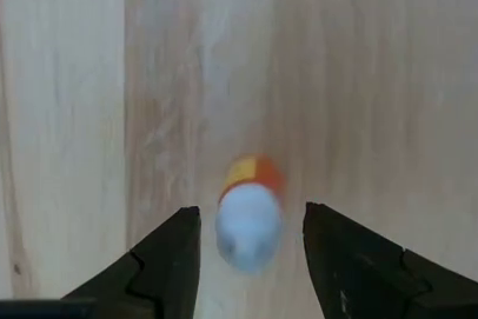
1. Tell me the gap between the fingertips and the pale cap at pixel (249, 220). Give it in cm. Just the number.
1.5
